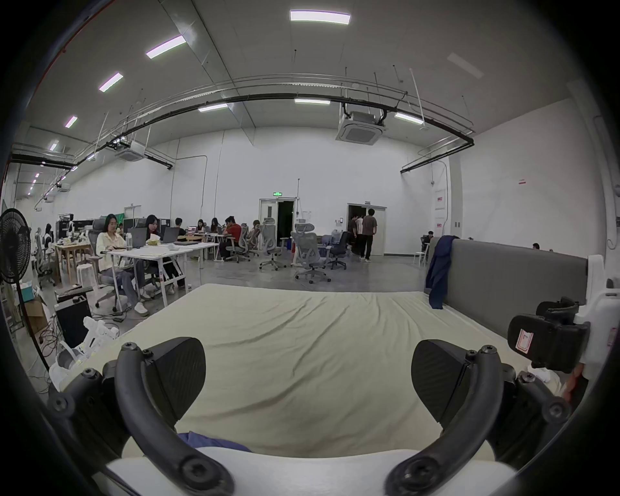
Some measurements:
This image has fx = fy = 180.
1. If I drew a straight line from point (442, 196) to point (416, 247), how long would it be?
[a] 8.6 ft
[b] 13.4 ft
[a]
2. Is distance camera to point (248, 235) smaller than 13 ft?
[a] Yes
[b] No
[b]
3. Estimate the true distance between point (248, 235) and point (273, 113).
[a] 15.6 ft
[b] 25.8 ft
[a]
4. Which has the larger distance to the camera, point (273, 113) or point (416, 247)?
[a] point (273, 113)
[b] point (416, 247)
[b]
5. depth of point (262, 192)
[a] 12.9 ft
[b] 23.0 ft
[b]
6. Estimate the distance from the camera to point (335, 148).
[a] 22.6 ft
[b] 47.4 ft
[c] 99.4 ft
[a]
7. How far away from the viewer does point (442, 196) sit?
[a] 6.8 ft
[b] 21.3 ft
[c] 3.8 ft
[d] 12.0 ft
[b]
